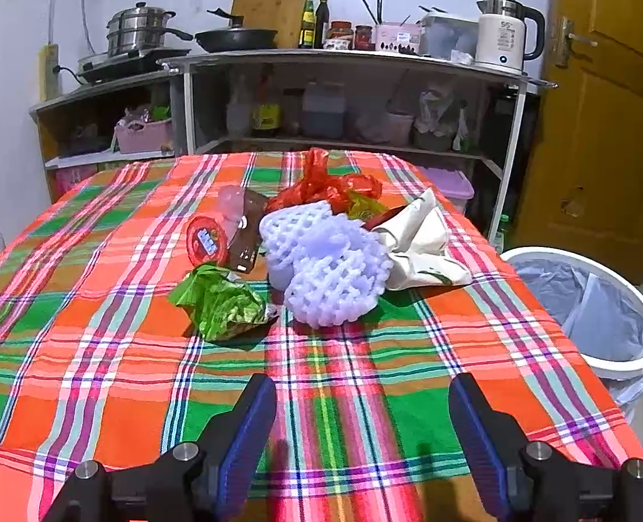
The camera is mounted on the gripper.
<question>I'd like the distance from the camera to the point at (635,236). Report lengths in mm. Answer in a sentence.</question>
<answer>The point at (635,236) sits about 1075 millimeters away.</answer>
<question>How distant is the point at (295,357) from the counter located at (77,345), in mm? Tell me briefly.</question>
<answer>Close to 158 millimeters.</answer>
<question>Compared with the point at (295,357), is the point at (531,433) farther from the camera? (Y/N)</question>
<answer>N.</answer>
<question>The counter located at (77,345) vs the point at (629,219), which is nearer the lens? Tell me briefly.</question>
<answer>Closer: the counter located at (77,345)</answer>
